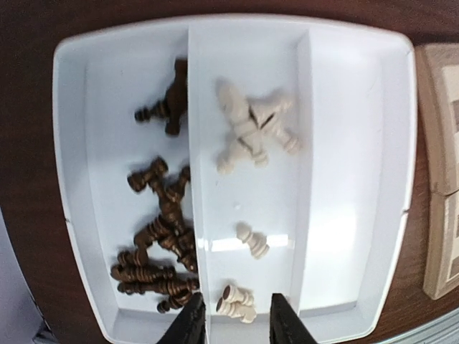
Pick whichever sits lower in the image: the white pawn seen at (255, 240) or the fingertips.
the fingertips
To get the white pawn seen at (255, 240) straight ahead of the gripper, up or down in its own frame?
down
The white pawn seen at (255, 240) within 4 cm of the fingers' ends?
no
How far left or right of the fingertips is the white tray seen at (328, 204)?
right by 7.6 cm
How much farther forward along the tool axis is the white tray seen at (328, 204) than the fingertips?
10.5 cm
